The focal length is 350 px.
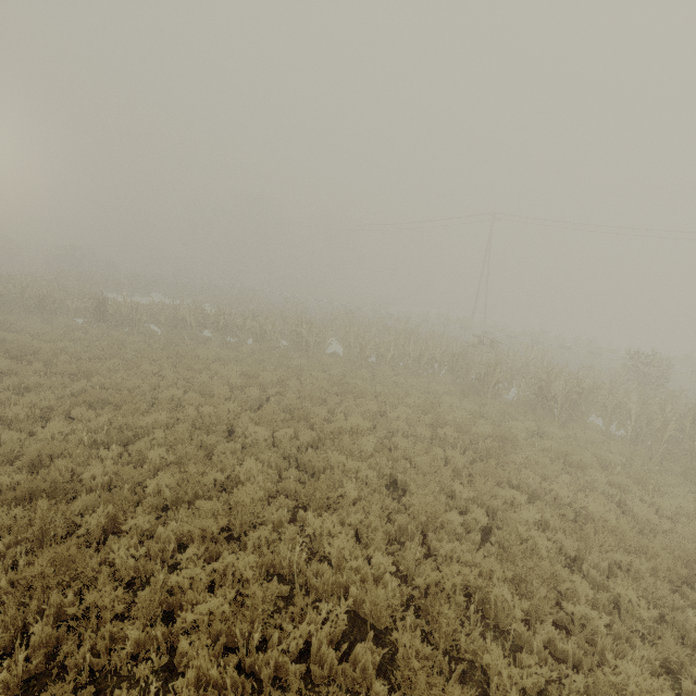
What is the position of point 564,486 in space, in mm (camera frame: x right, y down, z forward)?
(4642, 2966, 7445)

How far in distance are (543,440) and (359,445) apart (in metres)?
5.95

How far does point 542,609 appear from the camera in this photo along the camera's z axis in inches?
192

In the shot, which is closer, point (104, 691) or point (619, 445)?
point (104, 691)

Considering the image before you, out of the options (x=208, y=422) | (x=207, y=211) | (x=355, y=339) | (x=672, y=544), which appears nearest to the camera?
(x=672, y=544)

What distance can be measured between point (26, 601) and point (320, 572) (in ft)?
11.5

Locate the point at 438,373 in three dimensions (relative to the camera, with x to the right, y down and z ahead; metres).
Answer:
(4.54, 1.28, 17.41)

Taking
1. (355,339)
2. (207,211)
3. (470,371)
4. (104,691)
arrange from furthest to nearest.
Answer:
(207,211) → (355,339) → (470,371) → (104,691)

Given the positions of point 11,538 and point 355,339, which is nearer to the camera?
point 11,538

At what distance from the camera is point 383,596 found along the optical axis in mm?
4449

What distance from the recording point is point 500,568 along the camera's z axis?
219 inches

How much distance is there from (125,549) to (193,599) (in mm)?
1133

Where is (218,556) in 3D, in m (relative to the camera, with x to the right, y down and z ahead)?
(-1.99, 3.19, 5.34)

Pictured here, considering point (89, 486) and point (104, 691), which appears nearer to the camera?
point (104, 691)

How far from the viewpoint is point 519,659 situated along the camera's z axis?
13.9ft

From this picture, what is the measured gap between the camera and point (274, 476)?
295 inches

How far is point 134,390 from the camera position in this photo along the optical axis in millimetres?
10625

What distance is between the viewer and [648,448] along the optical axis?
10984 mm

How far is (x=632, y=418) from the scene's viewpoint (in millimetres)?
12086
